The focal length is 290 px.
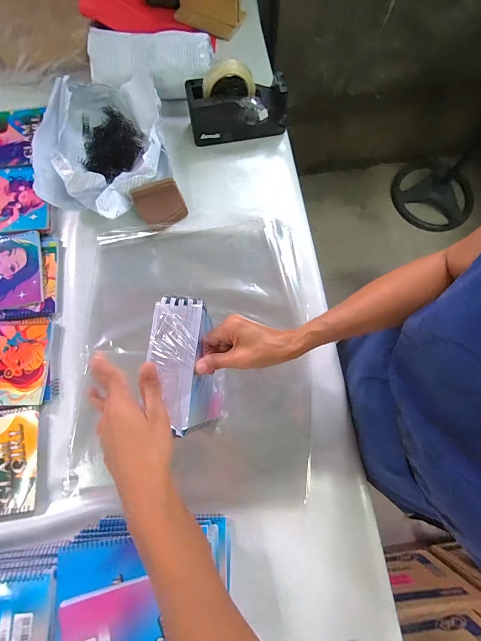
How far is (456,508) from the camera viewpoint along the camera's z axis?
21.4 centimetres

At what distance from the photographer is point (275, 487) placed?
485mm

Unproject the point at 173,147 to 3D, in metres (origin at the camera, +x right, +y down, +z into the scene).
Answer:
(-0.145, -0.372, 0.632)

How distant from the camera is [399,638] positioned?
0.419 m

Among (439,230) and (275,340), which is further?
(439,230)

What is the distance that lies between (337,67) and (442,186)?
812 millimetres

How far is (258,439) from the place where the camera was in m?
0.506

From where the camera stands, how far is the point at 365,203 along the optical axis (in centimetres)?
161.7

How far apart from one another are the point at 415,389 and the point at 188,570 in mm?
239

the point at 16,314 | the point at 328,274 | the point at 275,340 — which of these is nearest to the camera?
the point at 275,340

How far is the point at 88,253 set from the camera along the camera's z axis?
0.575 m

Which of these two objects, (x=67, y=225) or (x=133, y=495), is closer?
(x=133, y=495)

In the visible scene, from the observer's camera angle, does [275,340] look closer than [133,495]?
No

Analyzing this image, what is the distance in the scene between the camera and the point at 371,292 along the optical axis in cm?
34.9

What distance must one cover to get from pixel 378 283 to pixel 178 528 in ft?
1.052

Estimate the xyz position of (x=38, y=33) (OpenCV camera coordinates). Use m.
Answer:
(-0.438, -0.620, 0.635)

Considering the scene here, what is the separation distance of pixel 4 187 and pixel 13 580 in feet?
2.229

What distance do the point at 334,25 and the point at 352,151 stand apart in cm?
67.4

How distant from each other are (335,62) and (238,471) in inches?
62.20

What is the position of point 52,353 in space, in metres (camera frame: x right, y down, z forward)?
(-0.338, 0.059, 0.525)

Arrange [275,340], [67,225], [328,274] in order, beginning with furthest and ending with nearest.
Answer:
[328,274] > [67,225] > [275,340]

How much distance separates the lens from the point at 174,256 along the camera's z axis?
1.879ft

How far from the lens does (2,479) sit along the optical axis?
467 millimetres
